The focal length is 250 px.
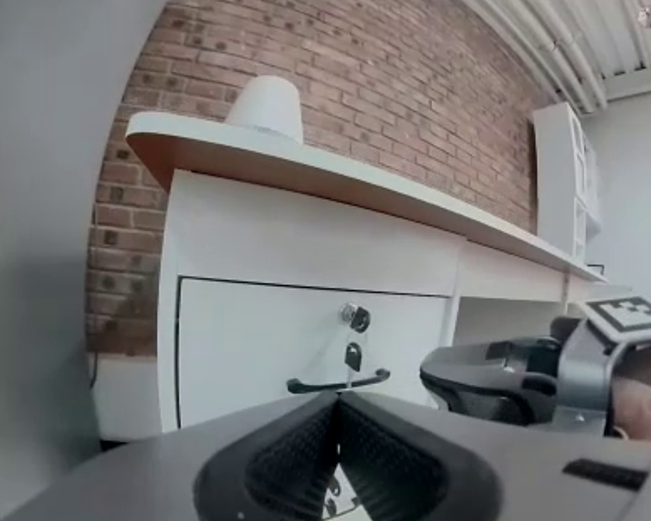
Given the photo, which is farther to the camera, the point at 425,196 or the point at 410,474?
the point at 425,196

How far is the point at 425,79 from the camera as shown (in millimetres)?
966

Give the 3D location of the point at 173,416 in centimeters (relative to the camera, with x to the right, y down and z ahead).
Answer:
(-12.5, 12.6, 16.9)

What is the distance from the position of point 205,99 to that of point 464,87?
1.24 meters

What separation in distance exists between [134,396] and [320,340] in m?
0.69

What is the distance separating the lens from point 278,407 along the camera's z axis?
0.294 feet

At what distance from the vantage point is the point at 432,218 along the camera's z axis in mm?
236

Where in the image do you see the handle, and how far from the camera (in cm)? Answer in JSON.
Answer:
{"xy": [333, 384], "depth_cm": 23.6}

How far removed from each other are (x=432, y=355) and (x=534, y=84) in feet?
8.65

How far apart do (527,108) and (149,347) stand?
252.8cm

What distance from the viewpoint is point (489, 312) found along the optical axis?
0.70 metres

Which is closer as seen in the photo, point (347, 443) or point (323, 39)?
point (347, 443)

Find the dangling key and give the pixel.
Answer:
(355,352)

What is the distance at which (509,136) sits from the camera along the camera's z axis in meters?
1.27

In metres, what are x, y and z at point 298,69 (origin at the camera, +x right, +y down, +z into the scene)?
(-0.091, -0.641, 0.738)

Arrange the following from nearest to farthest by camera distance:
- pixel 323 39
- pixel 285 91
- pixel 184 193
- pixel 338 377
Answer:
pixel 184 193 → pixel 338 377 → pixel 285 91 → pixel 323 39

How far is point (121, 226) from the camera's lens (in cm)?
56.3

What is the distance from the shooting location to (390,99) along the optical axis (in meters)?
0.89

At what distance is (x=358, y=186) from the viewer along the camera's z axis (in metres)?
0.17
